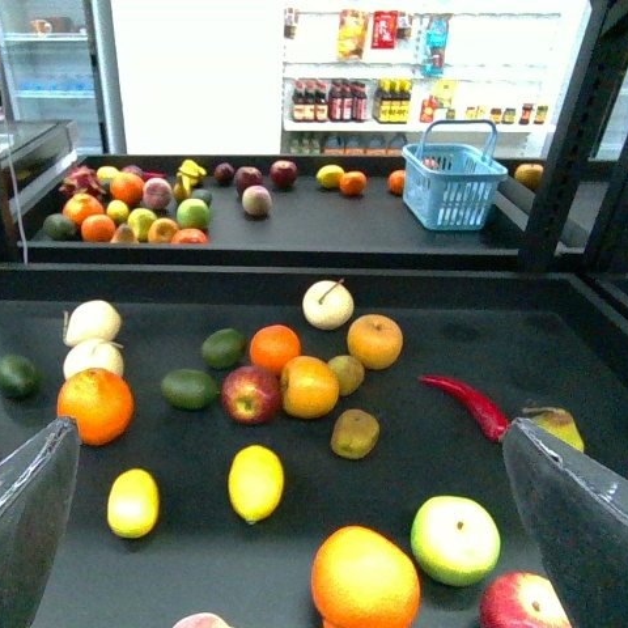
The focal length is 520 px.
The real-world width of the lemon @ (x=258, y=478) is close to 6 centimetres.
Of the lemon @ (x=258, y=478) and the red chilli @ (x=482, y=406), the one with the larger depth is the red chilli.
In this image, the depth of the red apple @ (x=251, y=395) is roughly 68 centimetres.
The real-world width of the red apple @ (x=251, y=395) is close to 8 centimetres.
